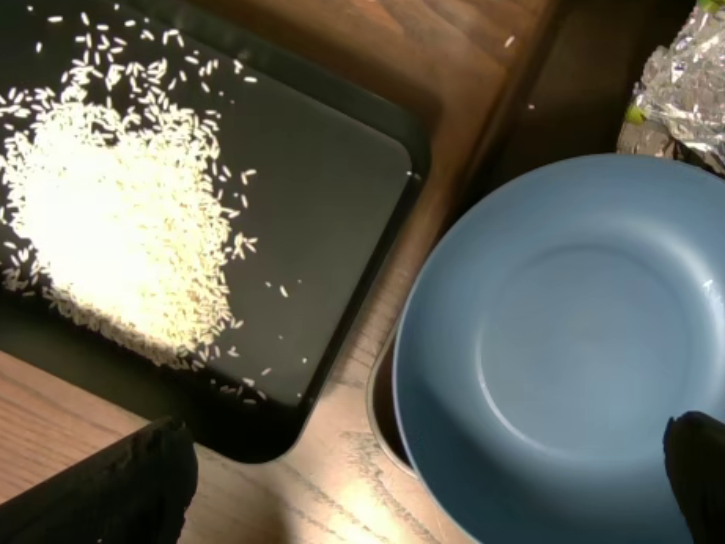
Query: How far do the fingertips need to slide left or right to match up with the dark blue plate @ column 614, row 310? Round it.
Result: right: 4 inches
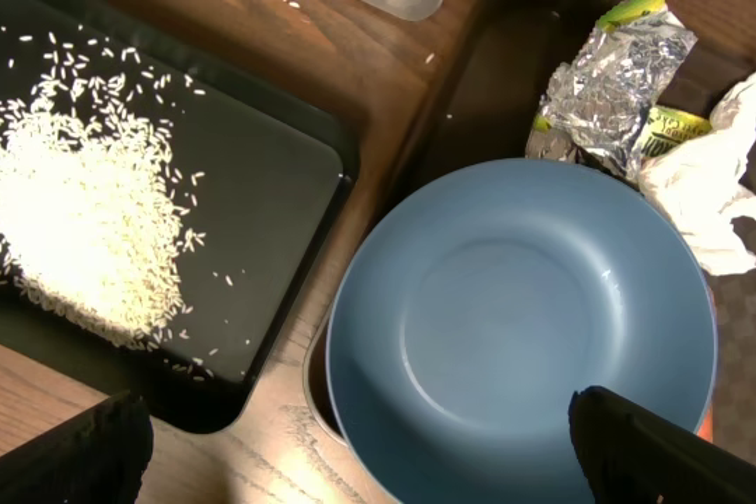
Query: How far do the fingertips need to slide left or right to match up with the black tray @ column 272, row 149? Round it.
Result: left: 2 inches
